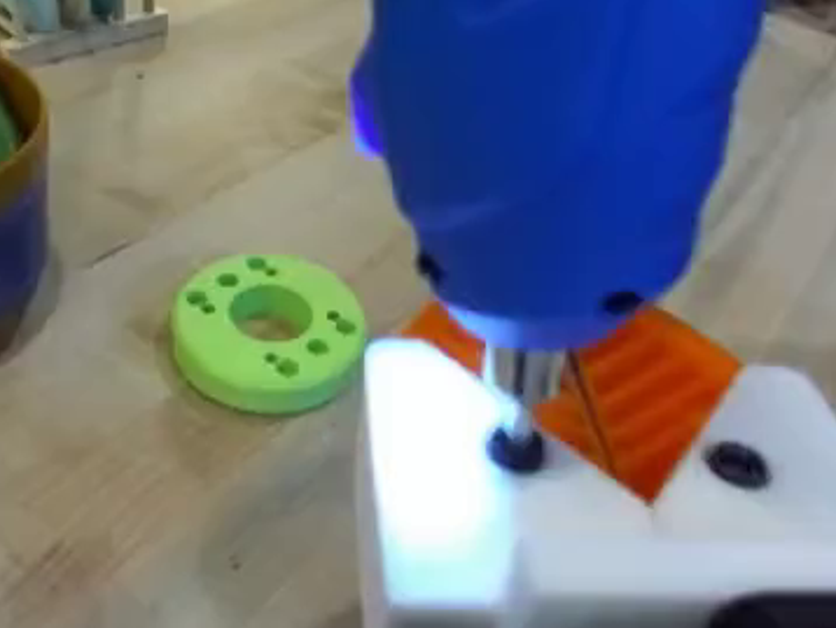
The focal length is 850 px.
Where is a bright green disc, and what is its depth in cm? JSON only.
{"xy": [267, 316], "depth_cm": 40.7}
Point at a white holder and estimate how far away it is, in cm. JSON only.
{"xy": [38, 50], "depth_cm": 57.5}
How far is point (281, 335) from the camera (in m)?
0.40
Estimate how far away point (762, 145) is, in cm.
63.1
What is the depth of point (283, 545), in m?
0.31
